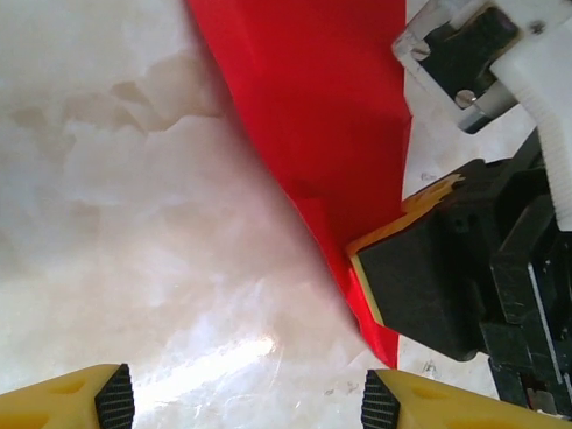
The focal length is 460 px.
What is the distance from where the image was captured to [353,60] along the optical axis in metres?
0.229

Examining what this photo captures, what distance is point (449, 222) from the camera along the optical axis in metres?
0.162

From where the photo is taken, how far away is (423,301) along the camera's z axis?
17.4cm

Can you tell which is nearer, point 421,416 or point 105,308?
point 421,416

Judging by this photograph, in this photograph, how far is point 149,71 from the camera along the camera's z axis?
173 millimetres

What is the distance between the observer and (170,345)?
17.7 cm

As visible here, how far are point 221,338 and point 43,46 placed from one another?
0.427ft

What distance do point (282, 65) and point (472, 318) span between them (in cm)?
13.1

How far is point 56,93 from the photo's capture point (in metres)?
0.152

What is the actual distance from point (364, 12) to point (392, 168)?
78mm

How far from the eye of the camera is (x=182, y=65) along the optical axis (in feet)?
0.595

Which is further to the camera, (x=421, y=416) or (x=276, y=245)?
(x=276, y=245)

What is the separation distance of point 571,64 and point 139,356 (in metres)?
0.173

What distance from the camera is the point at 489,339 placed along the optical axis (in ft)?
0.469

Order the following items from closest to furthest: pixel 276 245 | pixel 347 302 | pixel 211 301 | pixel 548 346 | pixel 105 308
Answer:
pixel 548 346, pixel 105 308, pixel 211 301, pixel 276 245, pixel 347 302

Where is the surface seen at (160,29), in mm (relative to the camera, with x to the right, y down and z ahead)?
(-49, -72, 175)

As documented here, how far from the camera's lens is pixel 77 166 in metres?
0.156

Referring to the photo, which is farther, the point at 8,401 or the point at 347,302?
the point at 347,302

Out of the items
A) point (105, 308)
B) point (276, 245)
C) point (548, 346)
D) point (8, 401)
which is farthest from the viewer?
point (276, 245)

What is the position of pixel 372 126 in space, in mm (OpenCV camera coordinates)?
(43, -44, 235)

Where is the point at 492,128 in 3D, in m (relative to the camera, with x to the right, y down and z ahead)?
(0.136, -0.057, 0.317)

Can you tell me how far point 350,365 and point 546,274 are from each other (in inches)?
4.95

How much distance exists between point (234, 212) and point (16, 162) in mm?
86
